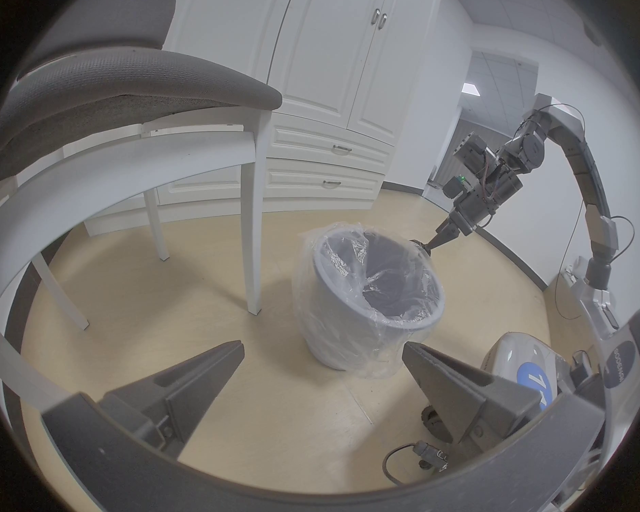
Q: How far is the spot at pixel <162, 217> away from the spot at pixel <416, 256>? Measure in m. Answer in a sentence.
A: The distance separating the spot at pixel <162, 217> and the spot at pixel <416, 256> is roughly 0.907 m.
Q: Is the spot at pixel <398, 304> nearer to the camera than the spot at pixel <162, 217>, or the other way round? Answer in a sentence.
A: For the spot at pixel <162, 217> versus the spot at pixel <398, 304>, closer to the camera is the spot at pixel <398, 304>.
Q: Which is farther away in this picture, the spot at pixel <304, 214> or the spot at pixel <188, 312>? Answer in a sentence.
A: Looking at the spot at pixel <304, 214> and the spot at pixel <188, 312>, the one further back is the spot at pixel <304, 214>.
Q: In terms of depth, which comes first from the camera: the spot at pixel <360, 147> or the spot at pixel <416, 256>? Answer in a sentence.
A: In the comparison between the spot at pixel <360, 147> and the spot at pixel <416, 256>, the closer to the camera is the spot at pixel <416, 256>.
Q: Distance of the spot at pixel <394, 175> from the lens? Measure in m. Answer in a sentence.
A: The spot at pixel <394, 175> appears at a camera distance of 1.839 m.
